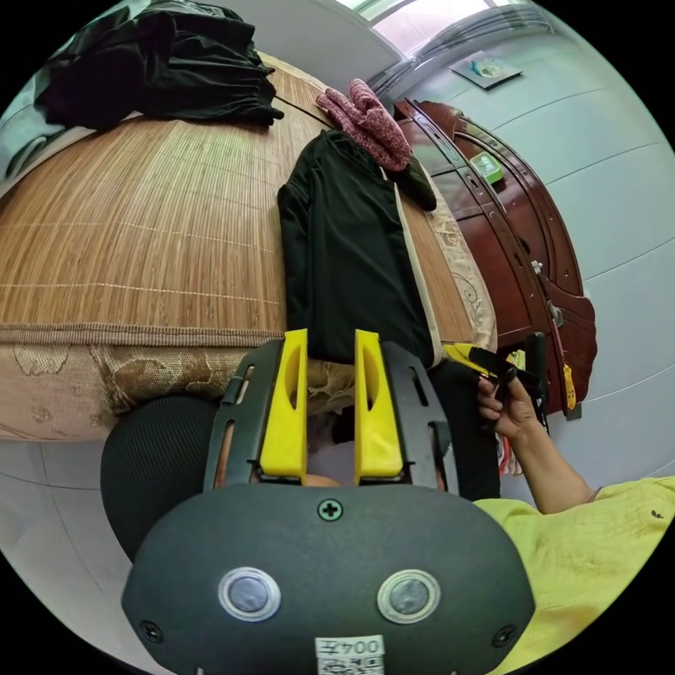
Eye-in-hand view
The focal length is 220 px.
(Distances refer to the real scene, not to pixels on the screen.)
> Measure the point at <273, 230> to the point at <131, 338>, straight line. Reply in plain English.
The distance separating the point at <273, 230> and the point at <131, 338> is roughly 215 millimeters.
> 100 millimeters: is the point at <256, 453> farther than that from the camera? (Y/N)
N
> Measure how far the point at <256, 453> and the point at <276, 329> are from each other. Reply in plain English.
The actual distance between the point at <256, 453> and the point at <276, 329> is close to 174 millimeters.
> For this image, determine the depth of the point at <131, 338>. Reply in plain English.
The depth of the point at <131, 338> is 129 millimeters.
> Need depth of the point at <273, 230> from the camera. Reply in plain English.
From the lens, the point at <273, 230> is about 269 millimeters away.
